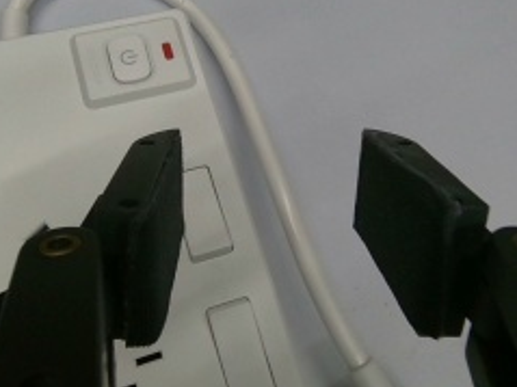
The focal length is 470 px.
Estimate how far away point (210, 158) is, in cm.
15.7
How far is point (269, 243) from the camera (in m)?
0.172
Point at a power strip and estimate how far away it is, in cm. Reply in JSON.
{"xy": [59, 94], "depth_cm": 15.7}
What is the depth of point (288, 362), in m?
0.140
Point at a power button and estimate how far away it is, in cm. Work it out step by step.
Pixel: (126, 50)
Endpoints: (110, 64), (148, 54)
Apparent size = √((148 − 110)² + (64 − 54)²) = 39 px
True size ≈ 1.3 cm
Depth = focal length × true size ÷ apparent size = 470 × 1.3 ÷ 39 = 15.7 cm
